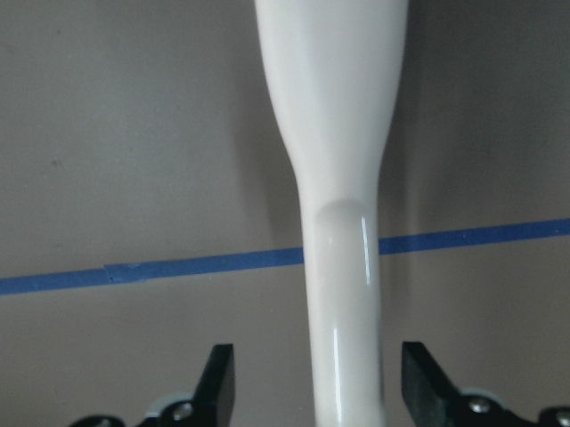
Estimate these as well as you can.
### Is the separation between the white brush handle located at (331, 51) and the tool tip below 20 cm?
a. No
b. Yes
b

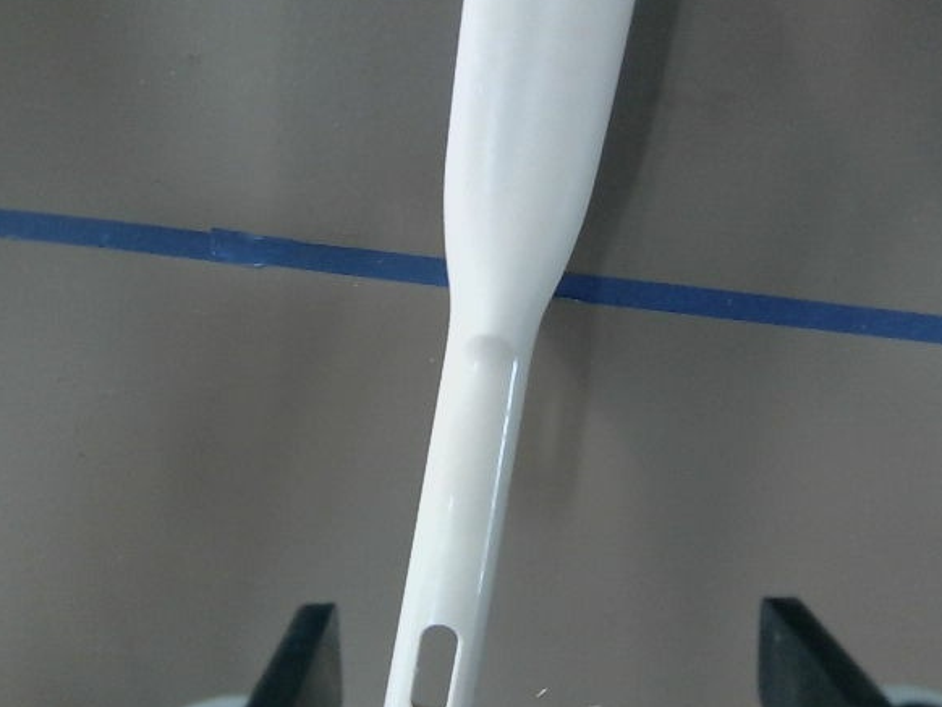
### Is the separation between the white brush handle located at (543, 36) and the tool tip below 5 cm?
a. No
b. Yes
a

